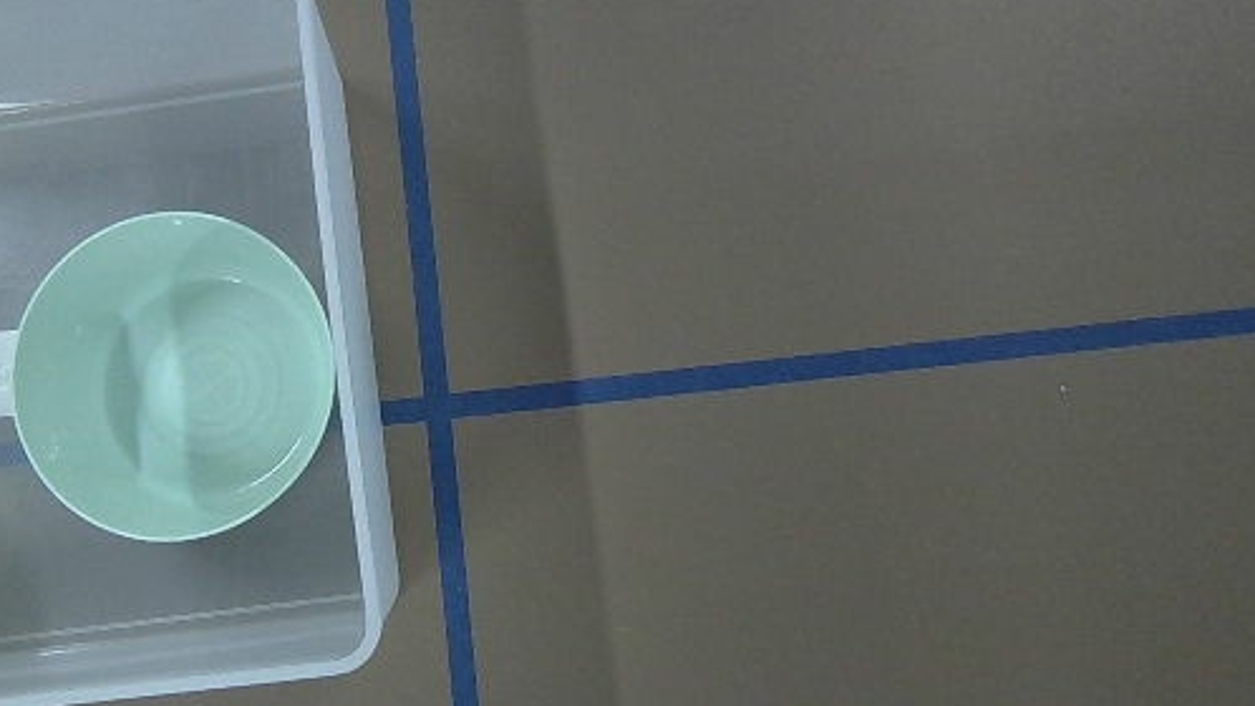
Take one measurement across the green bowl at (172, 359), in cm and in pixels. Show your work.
True size ~ 12.3 cm
Edges: (173, 213), (173, 540)
Size in the image = 540 - 213 = 327 px
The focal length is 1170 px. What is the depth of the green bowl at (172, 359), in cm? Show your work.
Depth = focal length * true size / size in the image = 1170 * 12.3 / 327 = 44.0 cm
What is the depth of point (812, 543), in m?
0.45
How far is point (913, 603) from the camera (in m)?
0.45
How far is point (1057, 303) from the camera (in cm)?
45.5
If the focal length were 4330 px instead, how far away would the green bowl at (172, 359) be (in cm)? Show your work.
Depth = focal length * true size / size in the image = 4330 * 12.3 / 327 = 162.9 cm
